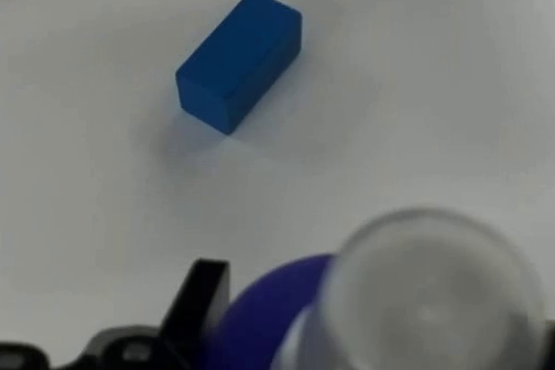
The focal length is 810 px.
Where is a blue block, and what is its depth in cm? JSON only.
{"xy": [237, 61], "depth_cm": 36.9}
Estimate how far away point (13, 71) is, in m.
0.423
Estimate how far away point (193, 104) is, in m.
0.383
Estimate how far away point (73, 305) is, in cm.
35.4
